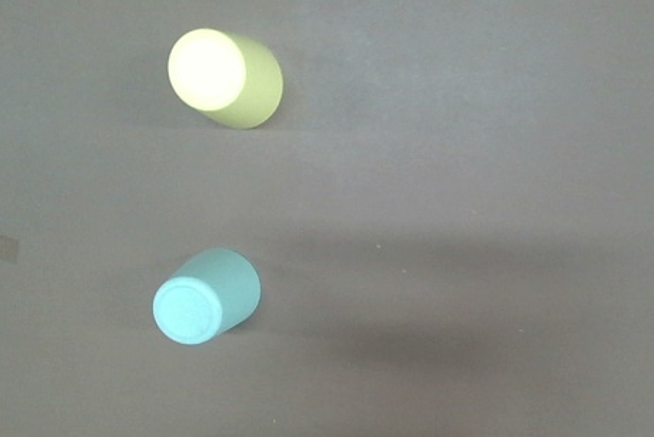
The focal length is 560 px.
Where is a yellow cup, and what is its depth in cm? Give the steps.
Position in the image: (223, 73)
Endpoints: (211, 117), (238, 36)
Span in the image = sqrt((238 - 211)**2 + (117 - 36)**2) = 85 px
True span ~ 6.2 cm
Distance from the camera = focal length * true span / span in the image = 560 * 6.2 / 85 = 40.8 cm
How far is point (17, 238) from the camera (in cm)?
51.4
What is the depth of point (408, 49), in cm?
46.6
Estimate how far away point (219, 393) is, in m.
0.544
